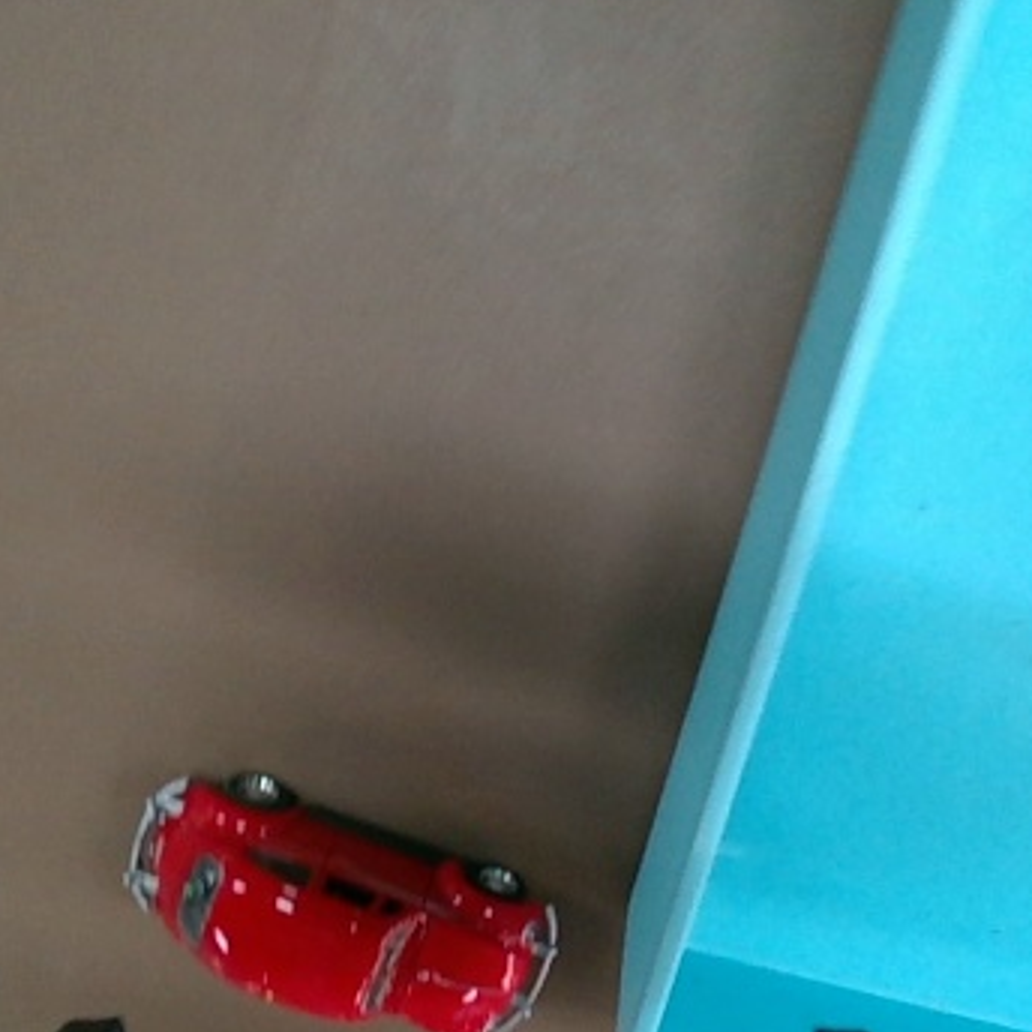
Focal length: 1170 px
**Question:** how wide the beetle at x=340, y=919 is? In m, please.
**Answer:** 0.050 metres

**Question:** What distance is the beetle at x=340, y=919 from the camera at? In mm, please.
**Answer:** 292 millimetres

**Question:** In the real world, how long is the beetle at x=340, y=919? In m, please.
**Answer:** 0.116 metres

